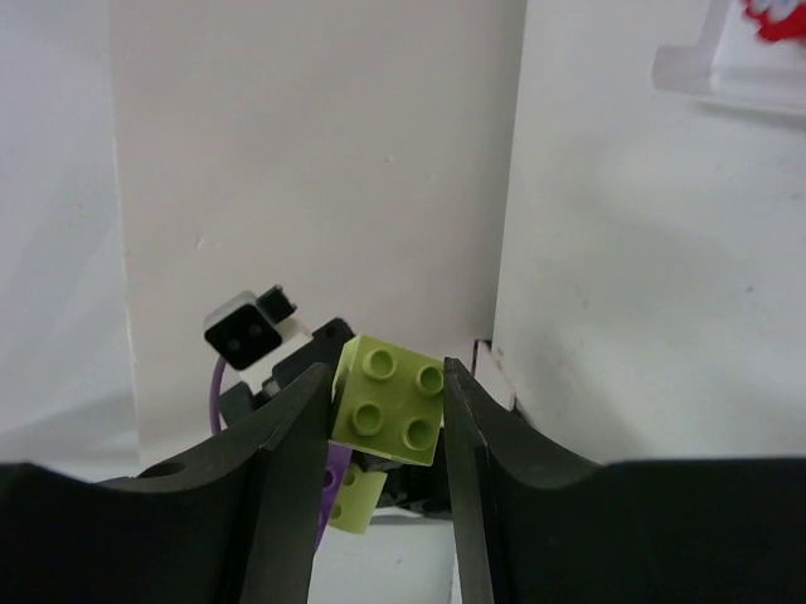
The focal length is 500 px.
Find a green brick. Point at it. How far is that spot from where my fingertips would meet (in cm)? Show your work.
Where the fingertips would meet: at (387, 370), depth ~ 14.9 cm
Green brick: at (387, 386), depth ~ 14.5 cm
Ahead = object depth - fingertip depth = 14.5 - 14.9 = -0.4 cm
Right of the fingertips ~ 0.0 cm
Down from the fingertips ~ 0.4 cm
Distance = sqrt(ahead**2 + right**2 + down**2) = sqrt((-0.4)**2 + 0.0**2 + 0.4**2) = 0.6 cm
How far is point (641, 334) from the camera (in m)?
0.348
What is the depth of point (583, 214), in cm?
44.7
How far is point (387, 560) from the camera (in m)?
0.960
